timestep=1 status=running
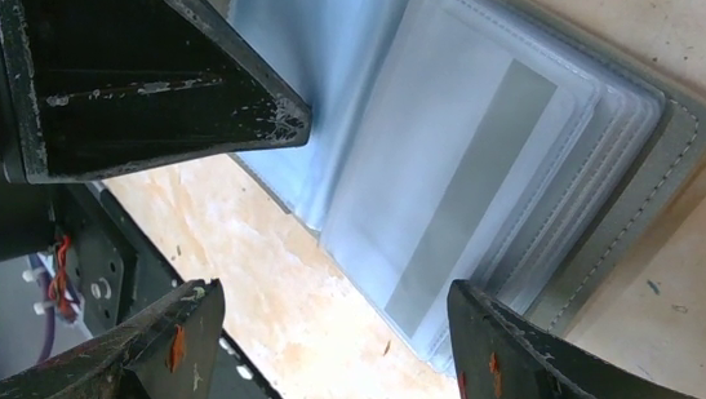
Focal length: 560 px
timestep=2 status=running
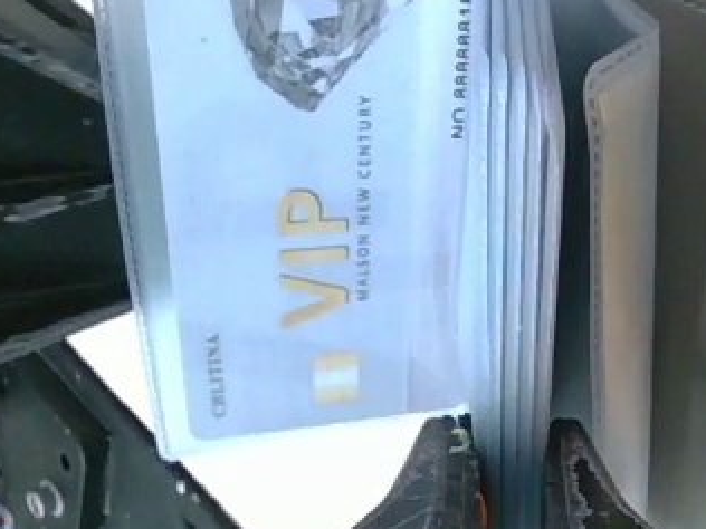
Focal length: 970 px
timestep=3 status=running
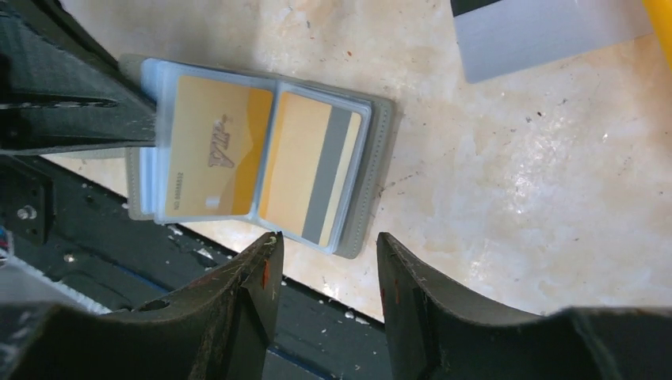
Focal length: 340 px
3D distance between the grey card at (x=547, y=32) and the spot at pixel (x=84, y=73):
8.8 inches
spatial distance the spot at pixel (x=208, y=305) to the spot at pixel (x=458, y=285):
2.4 inches
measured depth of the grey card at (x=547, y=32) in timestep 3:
6.5 inches
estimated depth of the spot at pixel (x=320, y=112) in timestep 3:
8.2 inches
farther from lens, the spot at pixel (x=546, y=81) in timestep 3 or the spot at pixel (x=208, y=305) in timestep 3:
the spot at pixel (x=546, y=81) in timestep 3
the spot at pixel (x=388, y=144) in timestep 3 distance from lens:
8.0 inches
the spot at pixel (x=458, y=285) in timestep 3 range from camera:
3.5 inches
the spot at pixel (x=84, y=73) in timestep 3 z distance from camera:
6.4 inches
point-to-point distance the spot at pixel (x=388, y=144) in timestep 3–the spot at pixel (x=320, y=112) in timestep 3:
1.8 inches
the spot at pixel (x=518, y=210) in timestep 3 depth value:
7.6 inches
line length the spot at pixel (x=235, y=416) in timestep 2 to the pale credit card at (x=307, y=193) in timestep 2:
1.6 inches
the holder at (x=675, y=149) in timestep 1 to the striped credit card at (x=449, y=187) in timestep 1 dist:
2.0 inches
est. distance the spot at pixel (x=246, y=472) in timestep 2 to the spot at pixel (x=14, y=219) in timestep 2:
5.4 inches
